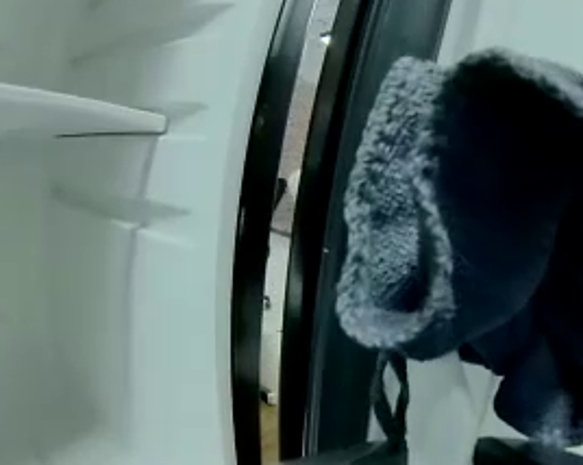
the spot at pixel (268, 35) camera depth:
12.4 cm
the spot at pixel (325, 463) to the spot at pixel (164, 440) dist:
15.0 cm
depth of the spot at pixel (294, 46):
13.0 cm
z offset the spot at pixel (273, 124) from the spot at pixel (325, 463):
7.5 cm
the spot at pixel (177, 103) to the spot at pixel (294, 46) straight line:
5.1 cm
closer to camera (the spot at pixel (383, 55) vs the spot at pixel (164, 440)):
The spot at pixel (383, 55)
the spot at pixel (177, 103) camera depth:
14.0 cm
